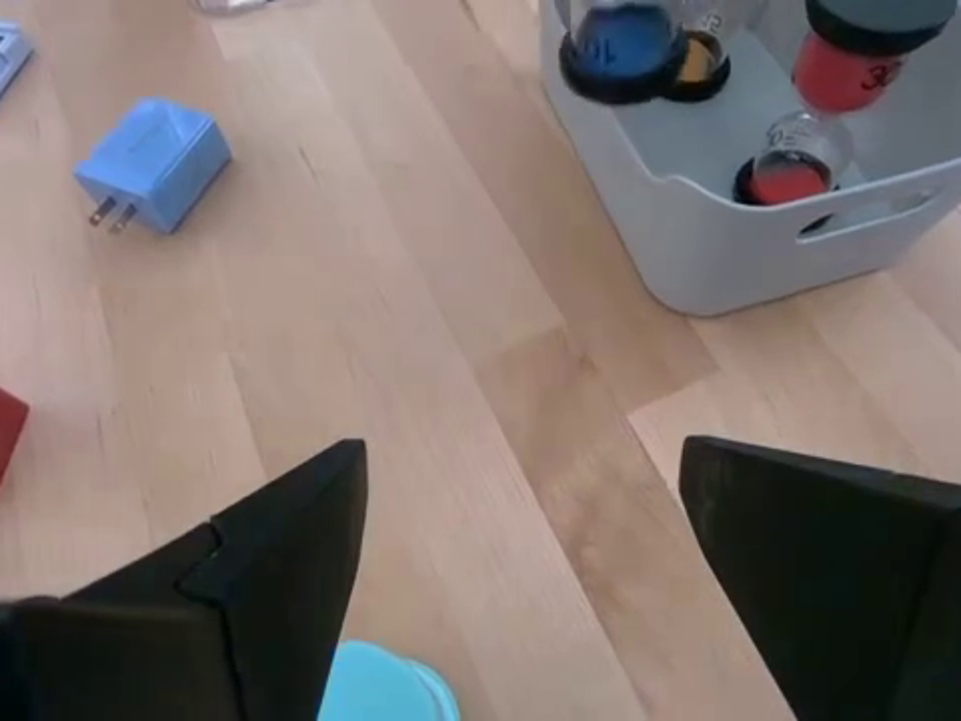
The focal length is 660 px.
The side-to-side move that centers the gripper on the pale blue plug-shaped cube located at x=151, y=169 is 16 centimetres left.
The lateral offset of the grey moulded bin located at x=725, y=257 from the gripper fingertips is 8 centimetres right.
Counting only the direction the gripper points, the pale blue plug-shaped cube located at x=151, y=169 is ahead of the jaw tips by 21 centimetres.
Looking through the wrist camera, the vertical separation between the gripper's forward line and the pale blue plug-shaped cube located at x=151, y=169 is 3 centimetres up.
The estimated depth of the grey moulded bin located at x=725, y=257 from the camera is 24 centimetres.
